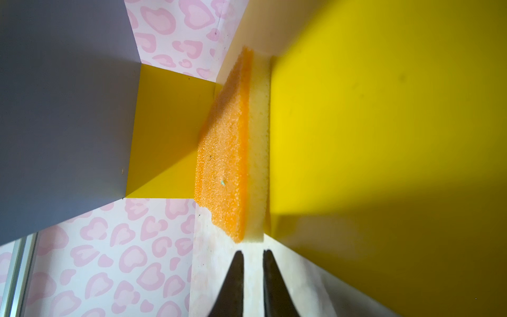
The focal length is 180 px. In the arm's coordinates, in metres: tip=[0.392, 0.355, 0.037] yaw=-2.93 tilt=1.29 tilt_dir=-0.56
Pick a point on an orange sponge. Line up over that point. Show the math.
Orange sponge: at (224, 153)
Where the gripper would land: (293, 255)
Gap right in the image ~ -0.033 m
Gap up in the image ~ 0.064 m
Image right, in the arm's axes = (cos(yaw), sin(yaw)) = (cos(-2.93), sin(-2.93)) = (-0.978, -0.210)
Image up, in the arm's axes = (-sin(yaw), cos(yaw)) = (0.210, -0.978)
Move = gap right * image right + gap up * image up = -0.033 * (-0.978, -0.210) + 0.064 * (0.210, -0.978) = (0.046, -0.056) m
New position = tip + move = (0.392, 0.355) + (0.046, -0.056) = (0.438, 0.299) m
Distance to move = sqrt(0.046**2 + (-0.056)**2) = 0.072 m
Lined up to begin with (within 0.02 m)? 0.072 >= 0.02, so no
